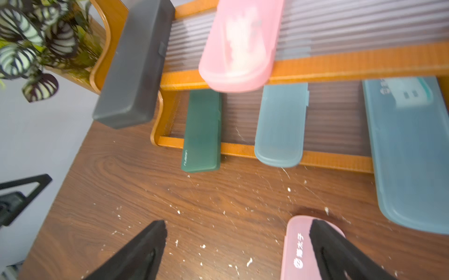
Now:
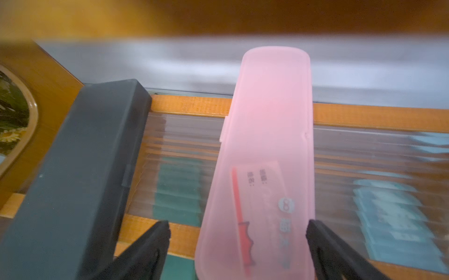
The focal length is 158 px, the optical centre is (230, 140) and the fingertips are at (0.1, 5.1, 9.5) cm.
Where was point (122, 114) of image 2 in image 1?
[154, 12]
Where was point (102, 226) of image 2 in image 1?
[150, 72]
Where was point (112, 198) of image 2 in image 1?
[154, 60]
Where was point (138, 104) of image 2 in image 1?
[165, 7]
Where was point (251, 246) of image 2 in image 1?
[231, 51]
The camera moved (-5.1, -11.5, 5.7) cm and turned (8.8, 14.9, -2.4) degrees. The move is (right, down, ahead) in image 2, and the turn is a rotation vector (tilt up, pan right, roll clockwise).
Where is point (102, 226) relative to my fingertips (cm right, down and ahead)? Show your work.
In image 1: (150, 72)
Lens distortion: small
With the camera's turn undone = (150, 72) rotated by (-8.8, -14.9, 2.4) degrees = (99, 85)
Parallax in y = 85 − 226 = -141 px
Pixels from centre = 85 − 140 = -55 px
Depth = (focal length × move down − pixels from centre × move ahead) ÷ parallax = (158 × (-11.5) − (-55) × 5.7) ÷ (-141) = (-1817 − (-313.5)) ÷ (-141) = -1503.5 ÷ (-141) = 10.7 cm
Right of the camera ≈ -8.8 cm
Down from the camera ≈ 5.5 cm
From the fingertips = (right, down, depth) − fingertips = (-8.8, 5.5, 10.7) − (0.1, 5.1, 9.5) = (-8.9, 0.4, 1.2) cm
Is that point where the fingertips would close? no
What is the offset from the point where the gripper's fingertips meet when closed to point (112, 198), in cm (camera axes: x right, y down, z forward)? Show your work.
In image 1: (154, 60)
Lens distortion: small
With the camera's turn undone = (154, 60) rotated by (-8.8, -14.9, 2.4) degrees = (107, 74)
Parallax in y = 74 − 198 = -124 px
Pixels from centre = 74 − 140 = -66 px
Depth = (focal length × move down − pixels from centre × move ahead) ÷ parallax = (158 × (-11.5) − (-66) × 5.7) ÷ (-124) = (-1817 − (-376.2)) ÷ (-124) = -1440.8 ÷ (-124) = 11.6 cm
Right of the camera ≈ -8.7 cm
Down from the camera ≈ 4.0 cm
From the fingertips = (right, down, depth) − fingertips = (-8.7, 4.0, 11.6) − (0.1, 5.1, 9.5) = (-8.8, -1.1, 2.1) cm
Is that point where the fingertips would close? no
